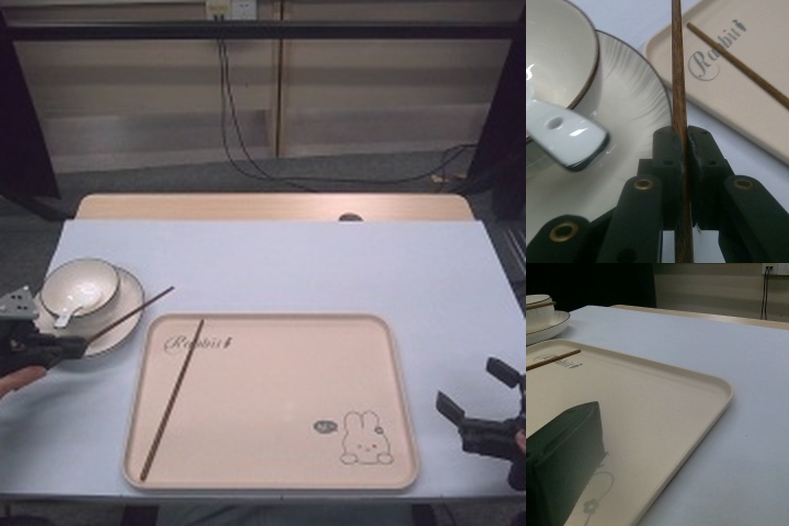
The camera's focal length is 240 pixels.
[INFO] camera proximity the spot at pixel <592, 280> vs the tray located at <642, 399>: The tray located at <642, 399>
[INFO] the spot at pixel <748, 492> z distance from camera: 16.5 centimetres
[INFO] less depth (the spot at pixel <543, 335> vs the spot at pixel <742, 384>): The spot at pixel <742, 384>
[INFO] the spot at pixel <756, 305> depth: 139.6 centimetres
